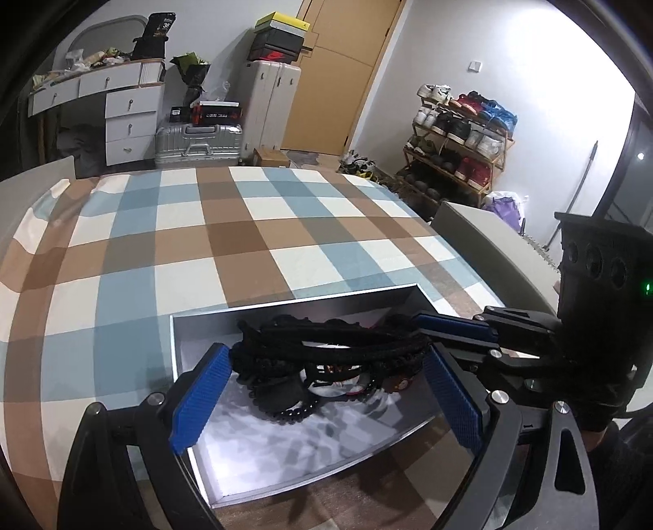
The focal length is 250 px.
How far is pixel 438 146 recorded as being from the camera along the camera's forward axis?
141.6 cm

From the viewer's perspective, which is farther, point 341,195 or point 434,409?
point 341,195

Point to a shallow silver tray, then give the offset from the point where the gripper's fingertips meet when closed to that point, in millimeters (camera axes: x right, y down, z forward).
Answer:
(286, 305), offset (-24, -19, 15)

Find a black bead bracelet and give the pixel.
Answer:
(294,414)

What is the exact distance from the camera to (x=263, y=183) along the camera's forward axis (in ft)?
1.32

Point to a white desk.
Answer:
(123, 106)

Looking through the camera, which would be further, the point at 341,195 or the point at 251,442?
the point at 341,195

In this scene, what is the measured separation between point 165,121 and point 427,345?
1.55 metres

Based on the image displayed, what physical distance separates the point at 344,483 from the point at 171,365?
0.482ft

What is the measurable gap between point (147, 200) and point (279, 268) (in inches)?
9.06

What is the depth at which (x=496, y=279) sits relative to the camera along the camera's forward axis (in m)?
0.41

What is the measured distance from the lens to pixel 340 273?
282 millimetres

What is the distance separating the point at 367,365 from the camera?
0.354ft

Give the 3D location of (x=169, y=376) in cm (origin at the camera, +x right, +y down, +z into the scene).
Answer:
(-11.2, 6.9, 14.3)

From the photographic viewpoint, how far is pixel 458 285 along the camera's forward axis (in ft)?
1.14

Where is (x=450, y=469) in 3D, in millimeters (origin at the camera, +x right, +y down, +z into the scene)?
(101, 156, 143)

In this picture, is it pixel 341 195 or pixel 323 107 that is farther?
pixel 323 107

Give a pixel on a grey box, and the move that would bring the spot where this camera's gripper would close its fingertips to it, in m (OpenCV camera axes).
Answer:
(248, 458), offset (-0.049, 0.078, -0.009)

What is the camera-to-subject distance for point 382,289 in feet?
0.59

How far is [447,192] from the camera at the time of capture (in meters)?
1.41

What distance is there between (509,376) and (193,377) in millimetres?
138

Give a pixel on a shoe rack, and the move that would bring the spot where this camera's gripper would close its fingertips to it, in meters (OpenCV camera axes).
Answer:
[462,149], offset (0.861, -0.862, 1.152)
